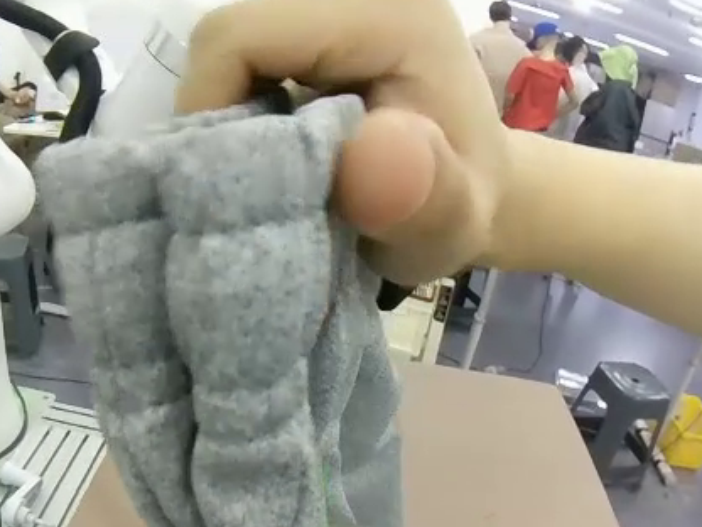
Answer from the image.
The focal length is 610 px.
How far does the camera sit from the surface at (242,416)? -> 0.08 metres
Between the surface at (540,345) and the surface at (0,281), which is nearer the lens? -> the surface at (0,281)
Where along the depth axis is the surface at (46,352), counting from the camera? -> 2.16 metres
